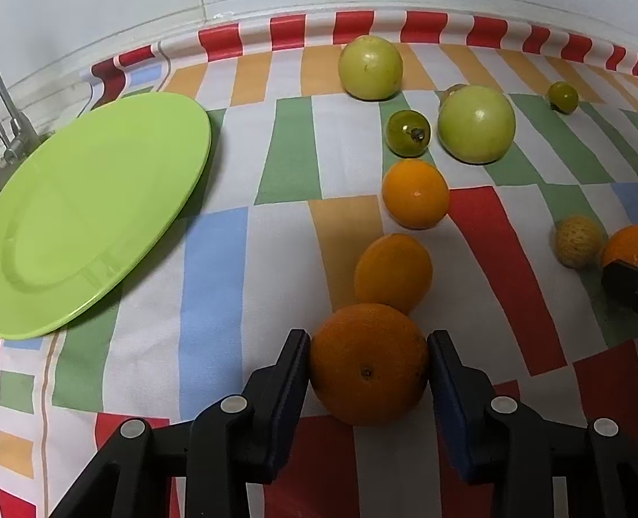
what depth is the surface at (x=350, y=450) at
Options: 4.6 inches | 2.4 inches
4.6 inches
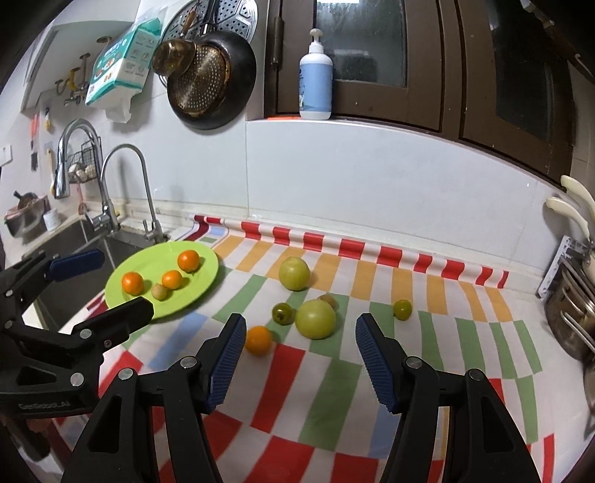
what depth is the surface at (x=175, y=129) at
Options: 37.0 inches | 16.9 inches | 7.7 inches
16.9 inches
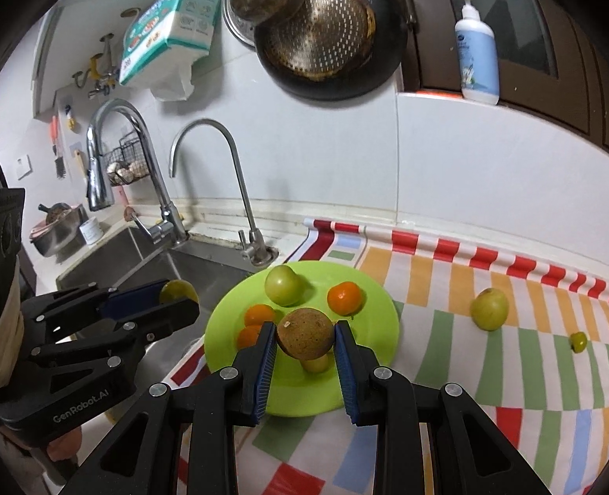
what depth is the surface at (x=200, y=148) at
Options: 11.4 inches | 19.3 inches | 6.7 inches
19.3 inches
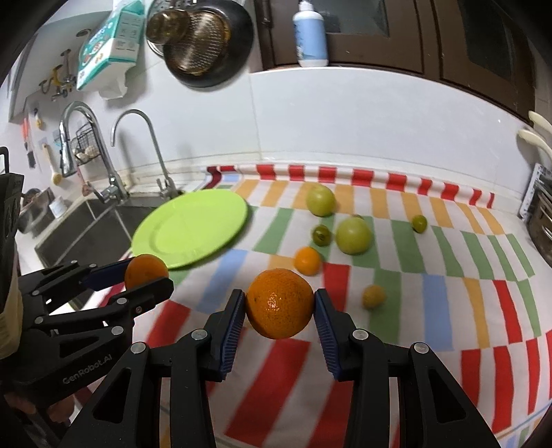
what depth is the surface at (x=372, y=250) at
Options: 26.4 inches | 17.0 inches | 10.9 inches
10.9 inches
